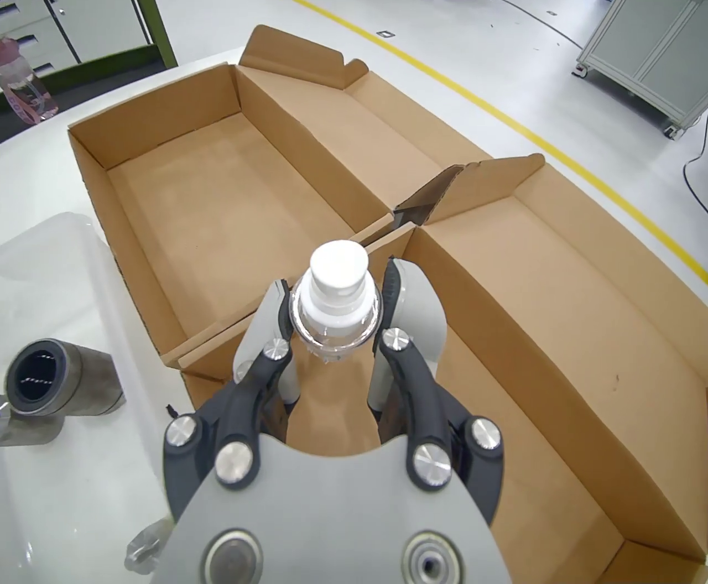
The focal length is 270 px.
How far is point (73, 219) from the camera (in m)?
0.187
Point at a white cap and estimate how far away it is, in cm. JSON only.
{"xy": [338, 286], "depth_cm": 8.5}
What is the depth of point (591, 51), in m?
1.604
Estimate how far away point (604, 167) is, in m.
1.348
